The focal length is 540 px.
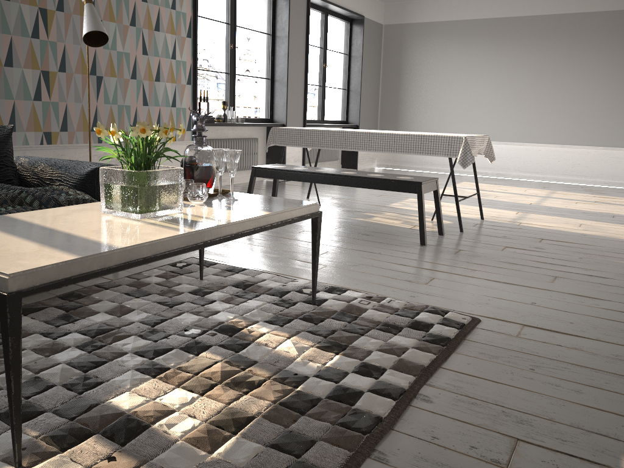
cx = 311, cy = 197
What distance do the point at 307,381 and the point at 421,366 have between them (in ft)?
1.43

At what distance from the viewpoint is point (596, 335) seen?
2.32 meters

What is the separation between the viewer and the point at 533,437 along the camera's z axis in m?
1.55

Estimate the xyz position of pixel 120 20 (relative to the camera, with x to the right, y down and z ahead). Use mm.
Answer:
(-1756, -1620, 4941)

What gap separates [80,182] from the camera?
2965 millimetres

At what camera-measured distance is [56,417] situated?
154cm

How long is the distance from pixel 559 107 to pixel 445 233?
17.6 ft

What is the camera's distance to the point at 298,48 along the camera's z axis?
7.55m

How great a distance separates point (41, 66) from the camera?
14.2 feet

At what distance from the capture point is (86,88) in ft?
15.5

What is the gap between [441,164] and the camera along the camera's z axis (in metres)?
9.62

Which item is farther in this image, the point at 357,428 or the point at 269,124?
the point at 269,124

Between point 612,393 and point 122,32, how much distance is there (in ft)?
15.5

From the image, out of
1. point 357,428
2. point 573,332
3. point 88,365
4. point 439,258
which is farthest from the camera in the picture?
point 439,258

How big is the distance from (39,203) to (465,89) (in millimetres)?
7928

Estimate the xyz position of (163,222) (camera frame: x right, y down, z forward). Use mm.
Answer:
(-523, 88, 1891)

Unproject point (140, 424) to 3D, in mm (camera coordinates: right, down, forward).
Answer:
(-479, 635, 1507)

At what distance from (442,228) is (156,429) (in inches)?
124

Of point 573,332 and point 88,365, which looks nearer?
point 88,365

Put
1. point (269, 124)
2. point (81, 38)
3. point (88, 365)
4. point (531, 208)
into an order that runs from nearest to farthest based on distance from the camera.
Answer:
1. point (88, 365)
2. point (81, 38)
3. point (531, 208)
4. point (269, 124)

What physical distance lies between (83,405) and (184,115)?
4.48 m

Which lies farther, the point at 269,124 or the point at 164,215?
the point at 269,124

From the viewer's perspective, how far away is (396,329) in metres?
2.26
